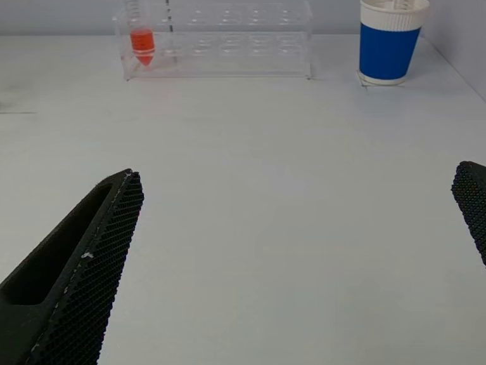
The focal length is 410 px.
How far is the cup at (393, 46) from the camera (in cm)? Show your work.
Actual span ≈ 8.8 cm
Edge pixels: (393, 84), (394, 8)
Apparent span = √((394 - 393)² + (84 - 8)²) = 76 px
Distance = focal length · actual span / apparent span = 410 · 8.8 / 76 = 47.5 cm
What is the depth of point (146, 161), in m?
0.380
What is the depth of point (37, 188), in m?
0.350
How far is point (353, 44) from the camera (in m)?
0.621
